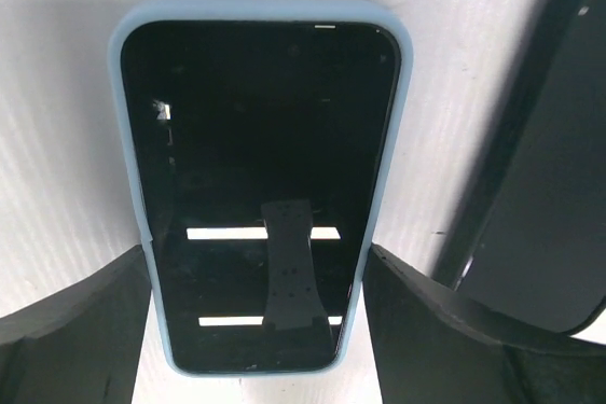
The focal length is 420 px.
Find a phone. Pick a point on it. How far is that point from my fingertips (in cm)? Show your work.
Where the fingertips would meet: at (258, 252), depth ≈ 14.9 cm
Phone: at (259, 105), depth ≈ 10.7 cm
Ahead = object depth − fingertip depth = 10.7 − 14.9 = -4.2 cm
Right of the fingertips ≈ 0.1 cm
Down from the fingertips ≈ -4.2 cm
Distance = √(ahead² + right² + down²) = √((-4.2)² + 0.1² + (-4.2)²) = 5.9 cm
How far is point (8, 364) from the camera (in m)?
0.06
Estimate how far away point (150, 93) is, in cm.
10.3
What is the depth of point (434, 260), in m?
0.17
